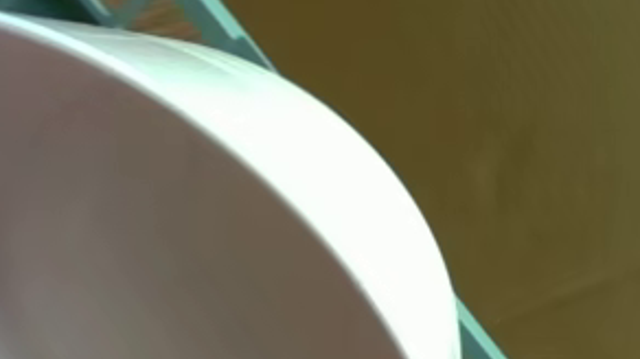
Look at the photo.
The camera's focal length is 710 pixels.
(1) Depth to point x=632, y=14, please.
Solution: 14.6 in
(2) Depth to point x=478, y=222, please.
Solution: 17.9 in
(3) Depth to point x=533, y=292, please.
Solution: 18.2 in
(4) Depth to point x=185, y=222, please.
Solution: 5.5 in
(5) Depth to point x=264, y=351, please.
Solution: 5.7 in
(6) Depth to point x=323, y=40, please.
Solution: 17.5 in
